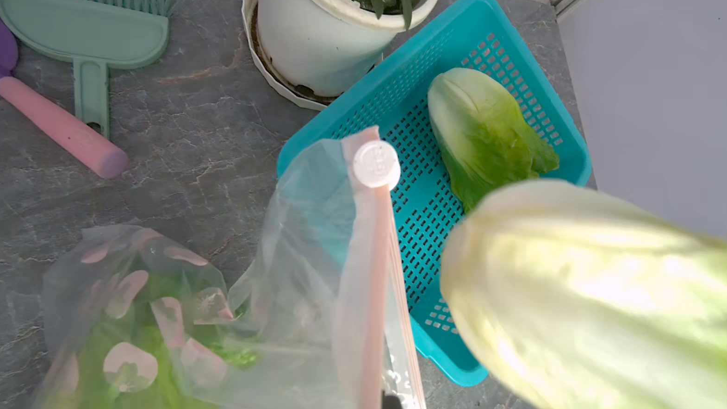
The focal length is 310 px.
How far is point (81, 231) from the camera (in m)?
0.263
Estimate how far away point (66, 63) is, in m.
0.273
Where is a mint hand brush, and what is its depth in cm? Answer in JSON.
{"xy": [86, 28], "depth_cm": 27.7}
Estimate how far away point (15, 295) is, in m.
0.241
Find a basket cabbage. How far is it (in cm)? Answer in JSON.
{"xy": [484, 134], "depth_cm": 34.9}
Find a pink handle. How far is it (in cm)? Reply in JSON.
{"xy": [62, 127], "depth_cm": 24.1}
